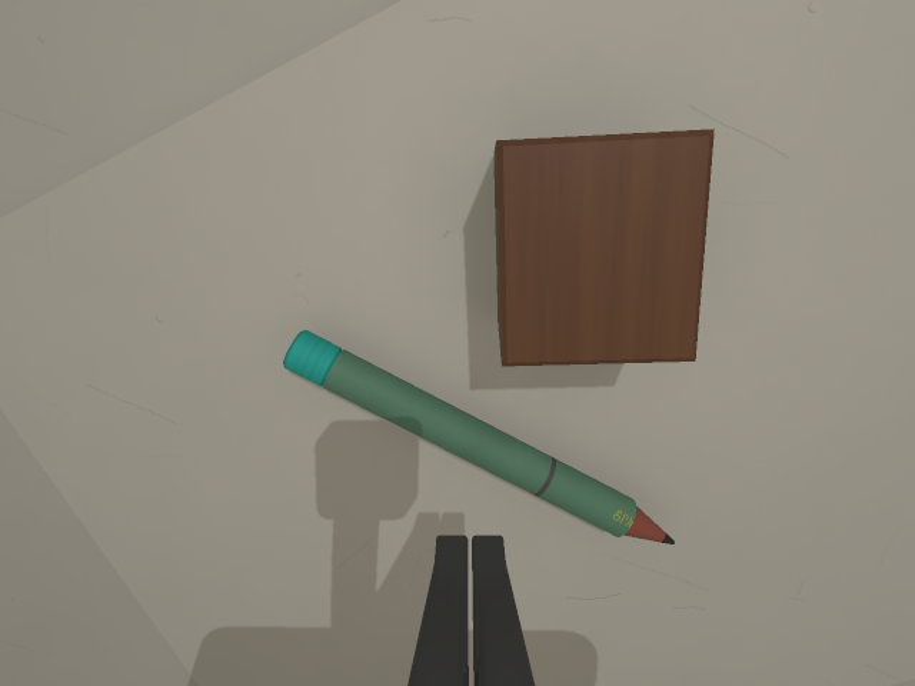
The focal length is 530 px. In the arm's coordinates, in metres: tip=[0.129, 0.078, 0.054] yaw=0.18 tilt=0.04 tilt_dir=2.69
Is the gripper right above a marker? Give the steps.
Marker: pixel (468, 438)
Going straight down, the gripper lands at: (474, 459)
Error right in the picture ~ -0.002 m
Error up in the picture ~ 0.008 m
Picture right, in the arm's axes = (cos(yaw), sin(yaw)) = (cos(0.18), sin(0.18)) = (0.984, 0.179)
Picture up, in the arm's axes = (-sin(yaw), cos(yaw)) = (-0.179, 0.984)
Move = error right * picture right + error up * picture up = -0.002 * (0.984, 0.179) + 0.008 * (-0.179, 0.984) = (-0.003, 0.008) m
Target = tip + move = (0.129, 0.078) + (-0.003, 0.008) = (0.126, 0.086) m
Distance to move = sqrt((-0.003)**2 + 0.008**2) = 0.009 m
Lined up (within 0.02 m)? 0.009 < 0.02, so yes
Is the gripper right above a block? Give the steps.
Block: pixel (601, 246)
Going straight down, the gripper lands at: (474, 459)
Error right in the picture ~ 0.030 m
Error up in the picture ~ 0.073 m
Picture right, in the arm's axes = (cos(yaw), sin(yaw)) = (cos(0.18), sin(0.18)) = (0.984, 0.179)
Picture up, in the arm's axes = (-sin(yaw), cos(yaw)) = (-0.179, 0.984)
Move = error right * picture right + error up * picture up = 0.030 * (0.984, 0.179) + 0.073 * (-0.179, 0.984) = (0.016, 0.077) m
Target = tip + move = (0.129, 0.078) + (0.016, 0.077) = (0.145, 0.155) m
Distance to move = sqrt(0.016**2 + 0.077**2) = 0.079 m
Lined up (within 0.02 m)? 0.079 >= 0.02, so no
